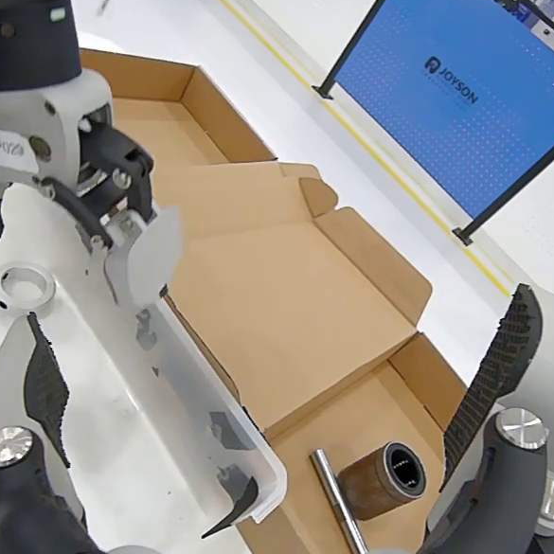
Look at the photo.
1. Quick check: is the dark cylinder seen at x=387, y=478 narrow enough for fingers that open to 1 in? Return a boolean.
False
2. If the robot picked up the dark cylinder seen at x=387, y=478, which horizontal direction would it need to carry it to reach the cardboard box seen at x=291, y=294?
Left
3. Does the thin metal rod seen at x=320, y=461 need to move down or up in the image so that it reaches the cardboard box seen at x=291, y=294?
Up
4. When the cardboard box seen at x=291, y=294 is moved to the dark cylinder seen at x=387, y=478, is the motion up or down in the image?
Down
